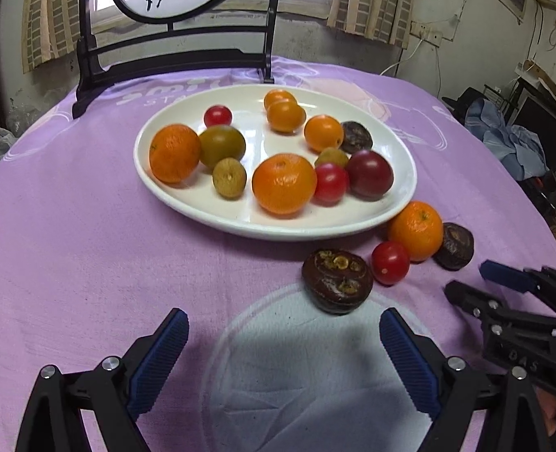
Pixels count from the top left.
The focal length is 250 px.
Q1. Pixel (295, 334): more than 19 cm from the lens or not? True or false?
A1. False.

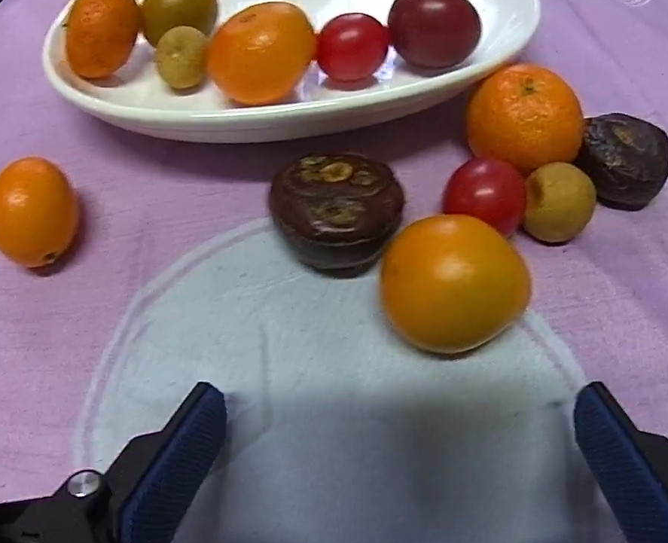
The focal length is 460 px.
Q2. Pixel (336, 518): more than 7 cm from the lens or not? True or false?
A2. True.

